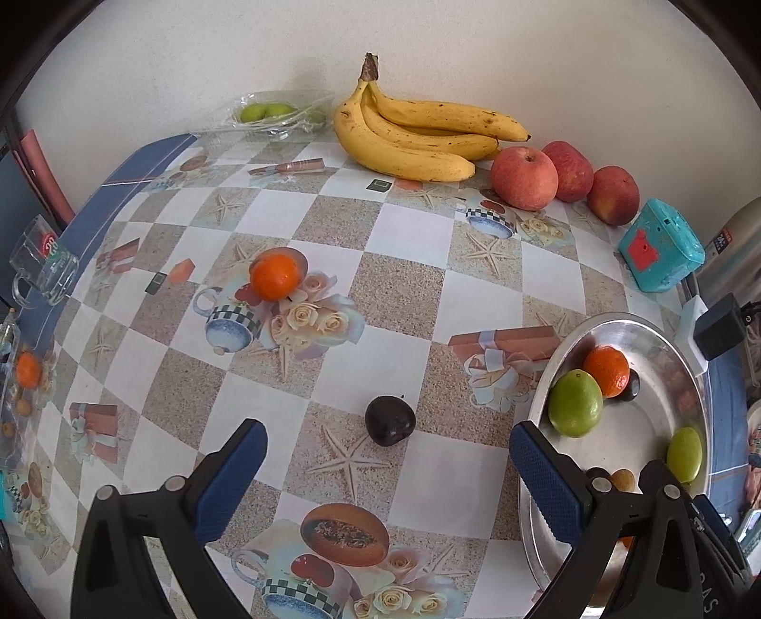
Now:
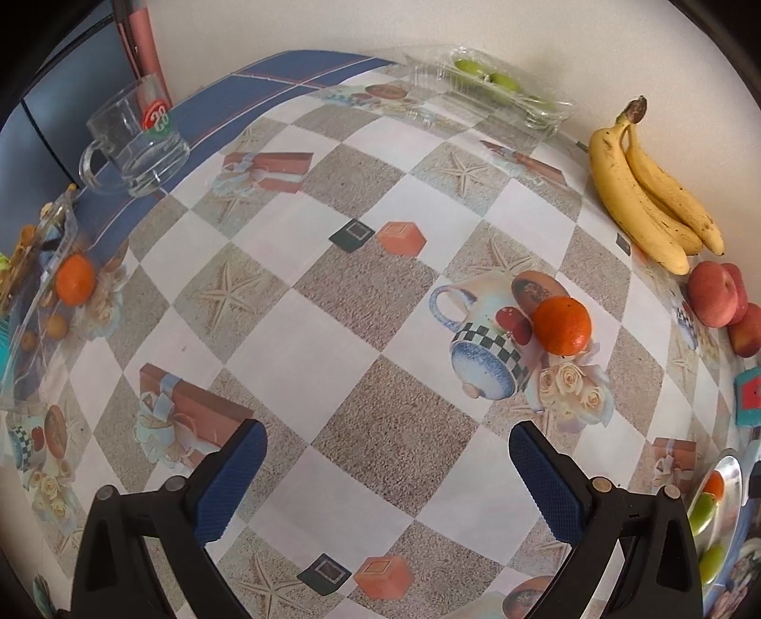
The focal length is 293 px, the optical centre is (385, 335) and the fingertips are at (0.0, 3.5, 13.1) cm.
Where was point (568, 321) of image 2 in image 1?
[262, 272]
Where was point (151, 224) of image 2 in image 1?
[64, 319]
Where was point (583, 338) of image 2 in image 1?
[288, 278]
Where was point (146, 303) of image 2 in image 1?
[68, 369]
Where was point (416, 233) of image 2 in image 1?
[189, 264]
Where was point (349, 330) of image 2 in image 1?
[153, 340]
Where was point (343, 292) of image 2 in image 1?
[151, 319]
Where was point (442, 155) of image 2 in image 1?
[211, 200]
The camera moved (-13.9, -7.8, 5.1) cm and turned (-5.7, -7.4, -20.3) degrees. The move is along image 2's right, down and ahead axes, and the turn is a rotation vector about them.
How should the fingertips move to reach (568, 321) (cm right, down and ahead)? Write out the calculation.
In image 1: (262, 272)
Lens distortion: too large to triangulate
Estimated depth ≈ 13.9 cm
Right of the camera ≈ 10.1 cm
Down from the camera ≈ -0.8 cm
Offset = (right, down, depth) − fingertips = (10.1, -0.8, 13.9) − (0.0, 3.5, 13.1) = (10.1, -4.3, 0.8) cm
Between the fingers? no
